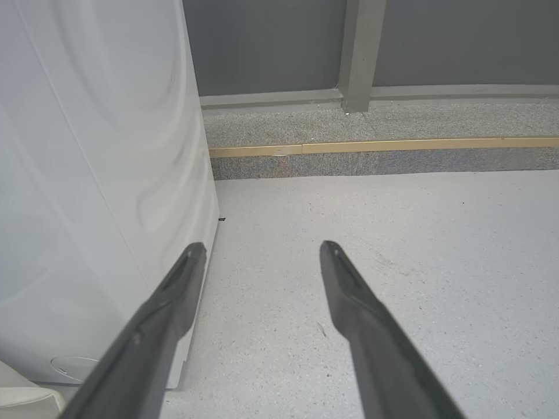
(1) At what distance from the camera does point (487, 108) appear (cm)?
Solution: Roughly 103.5 centimetres
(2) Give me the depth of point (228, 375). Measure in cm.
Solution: Roughly 46.4 centimetres
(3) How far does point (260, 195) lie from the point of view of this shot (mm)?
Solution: Roughly 858 millimetres
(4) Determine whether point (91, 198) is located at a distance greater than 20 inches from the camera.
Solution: No
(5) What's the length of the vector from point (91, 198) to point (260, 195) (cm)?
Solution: Roughly 63.5 centimetres
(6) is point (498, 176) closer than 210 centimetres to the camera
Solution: Yes
